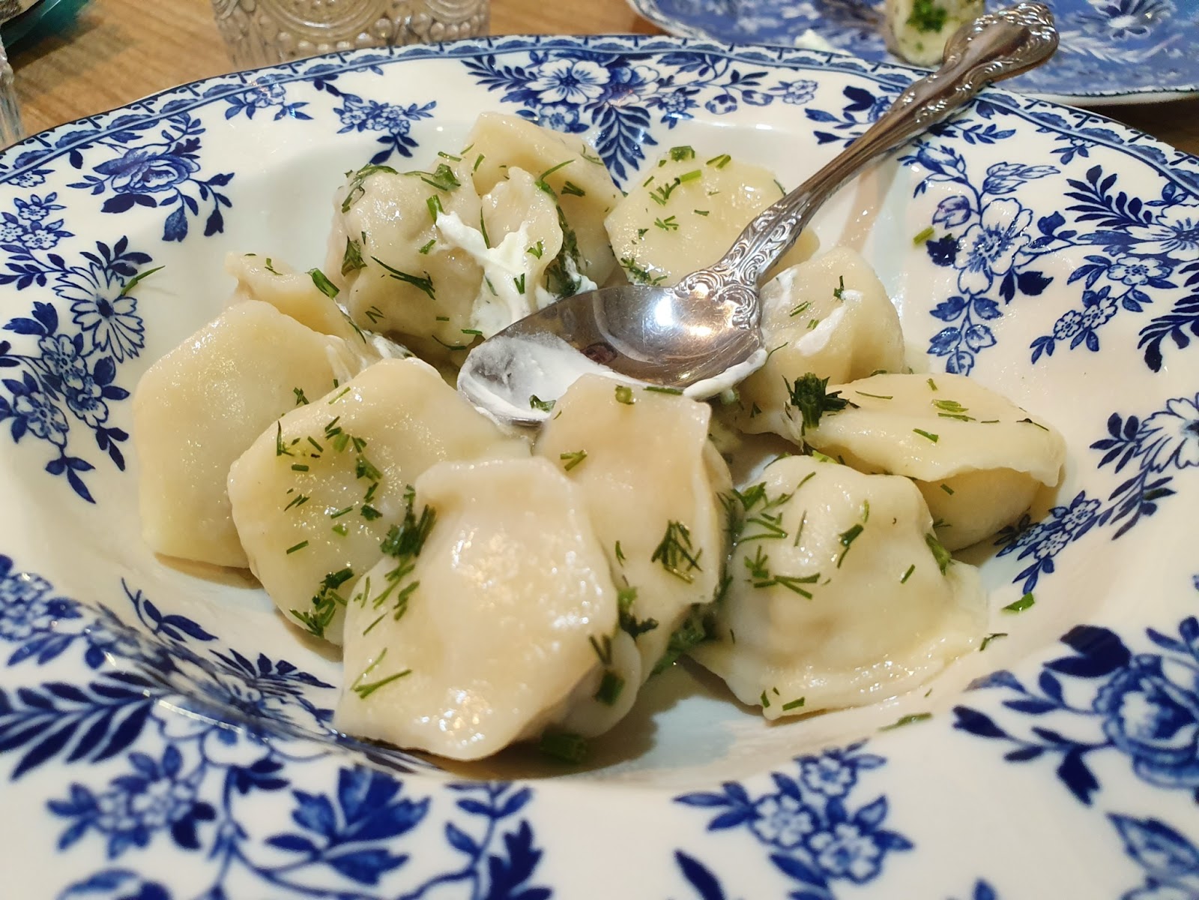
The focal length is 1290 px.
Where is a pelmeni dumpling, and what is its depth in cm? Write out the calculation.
Pixel: (479, 613)
Opposite edges: (395, 743), (565, 477)
Size in pixels = √((565 - 395)² + (743 - 477)²) = 316 px
Actual size ≈ 4.6 cm
Depth = focal length · actual size / size in pixels = 1290 · 4.6 / 316 = 18.8 cm
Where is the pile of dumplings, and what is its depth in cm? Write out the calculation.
Pixel: (595, 489)
Opposite edges: (135, 402), (1012, 517)
Size in pixels = √((1012 - 135)² + (517 - 402)²) = 885 px
Actual size ≈ 14.8 cm
Depth = focal length · actual size / size in pixels = 1290 · 14.8 / 885 = 21.6 cm
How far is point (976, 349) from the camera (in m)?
0.264
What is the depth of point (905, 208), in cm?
28.4
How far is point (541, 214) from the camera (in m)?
0.268
